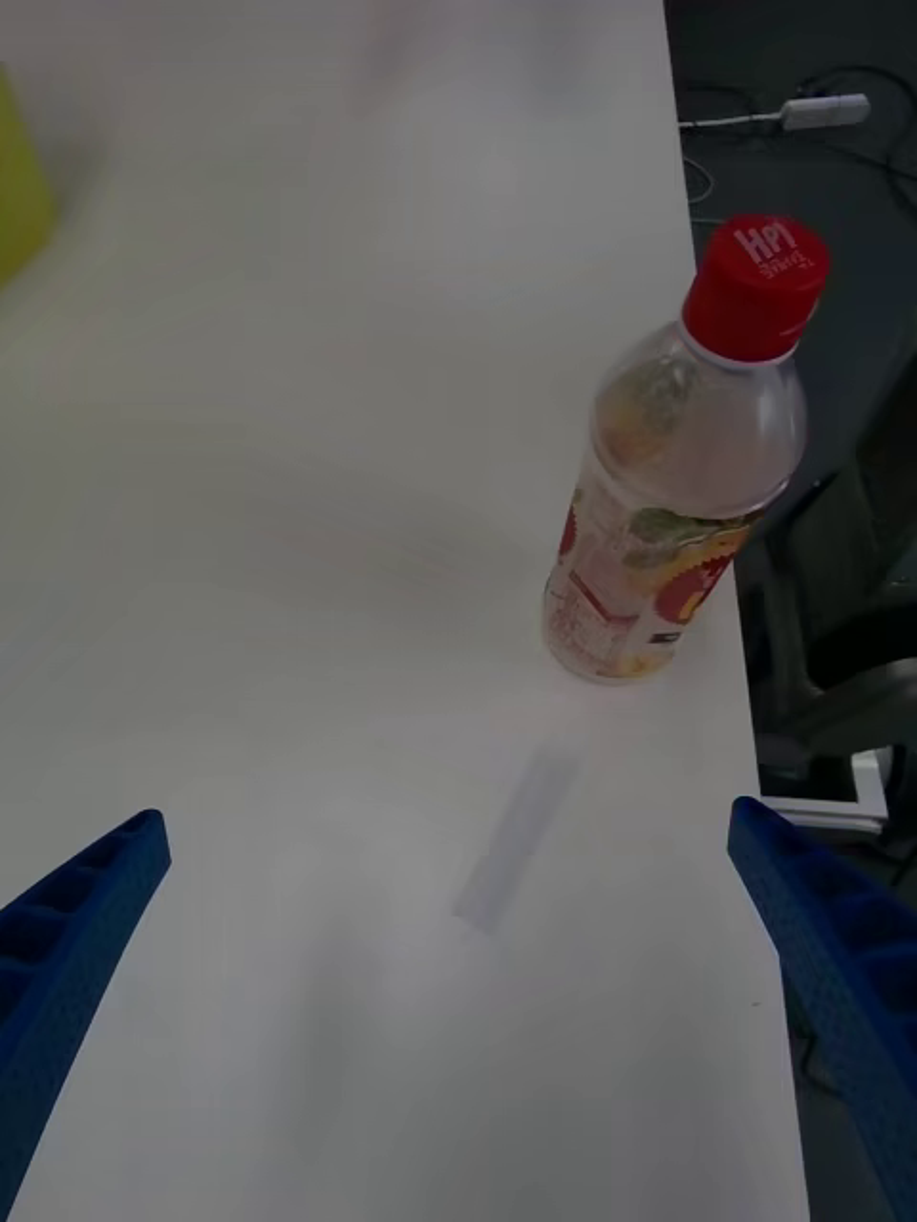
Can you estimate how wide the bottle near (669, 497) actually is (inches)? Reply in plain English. My estimate is 2.5in.
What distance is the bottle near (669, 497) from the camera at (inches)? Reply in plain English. Its depth is about 8.9in.
